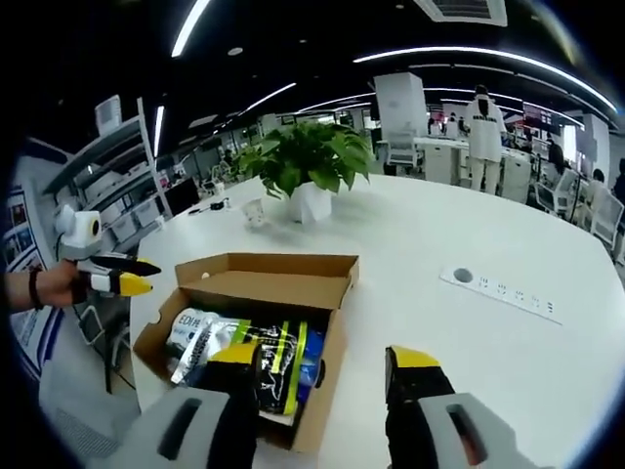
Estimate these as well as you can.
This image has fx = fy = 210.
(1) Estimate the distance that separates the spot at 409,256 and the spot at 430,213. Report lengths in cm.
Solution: 23.9 cm.
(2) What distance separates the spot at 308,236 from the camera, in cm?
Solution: 55.0 cm.
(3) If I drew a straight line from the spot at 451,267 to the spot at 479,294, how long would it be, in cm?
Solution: 8.6 cm.
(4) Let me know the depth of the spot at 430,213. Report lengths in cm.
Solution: 55.3 cm.
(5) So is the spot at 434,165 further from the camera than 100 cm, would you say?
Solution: Yes.
